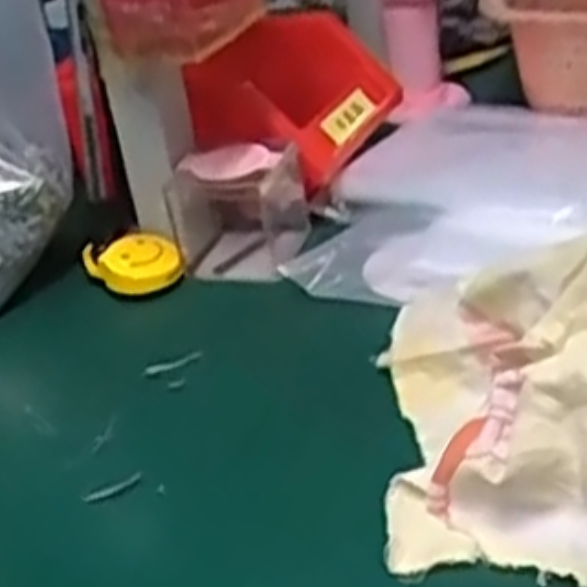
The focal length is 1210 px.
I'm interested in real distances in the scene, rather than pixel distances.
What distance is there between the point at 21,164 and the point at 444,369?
26.6 centimetres

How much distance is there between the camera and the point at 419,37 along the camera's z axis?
0.817 m

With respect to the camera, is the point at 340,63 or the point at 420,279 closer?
the point at 420,279

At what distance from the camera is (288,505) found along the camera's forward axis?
467 mm

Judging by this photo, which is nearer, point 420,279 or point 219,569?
point 219,569

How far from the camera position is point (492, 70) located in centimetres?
89.5

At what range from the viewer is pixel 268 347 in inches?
23.02

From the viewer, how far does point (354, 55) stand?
760mm

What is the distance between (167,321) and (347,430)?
6.53 inches

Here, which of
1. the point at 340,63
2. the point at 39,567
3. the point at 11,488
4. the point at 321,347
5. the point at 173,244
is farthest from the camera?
the point at 340,63

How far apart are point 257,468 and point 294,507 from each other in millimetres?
37

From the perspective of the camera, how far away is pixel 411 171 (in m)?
0.676

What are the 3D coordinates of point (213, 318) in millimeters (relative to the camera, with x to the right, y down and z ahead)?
(-40, 13, 616)

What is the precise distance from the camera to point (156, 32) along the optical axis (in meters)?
0.580

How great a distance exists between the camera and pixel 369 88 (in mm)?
755

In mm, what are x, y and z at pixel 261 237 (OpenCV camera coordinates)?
(-17, -29, 645)

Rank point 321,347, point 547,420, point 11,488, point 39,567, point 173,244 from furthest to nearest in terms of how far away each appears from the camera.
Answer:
point 173,244
point 321,347
point 11,488
point 39,567
point 547,420

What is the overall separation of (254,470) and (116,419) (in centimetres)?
7.6

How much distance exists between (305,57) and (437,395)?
0.305m

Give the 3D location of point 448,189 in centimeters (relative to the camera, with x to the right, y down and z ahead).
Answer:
(8.2, -5.4, 65.1)

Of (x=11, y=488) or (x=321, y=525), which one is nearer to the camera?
(x=321, y=525)

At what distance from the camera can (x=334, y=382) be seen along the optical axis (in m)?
0.539

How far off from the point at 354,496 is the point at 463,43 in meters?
0.547
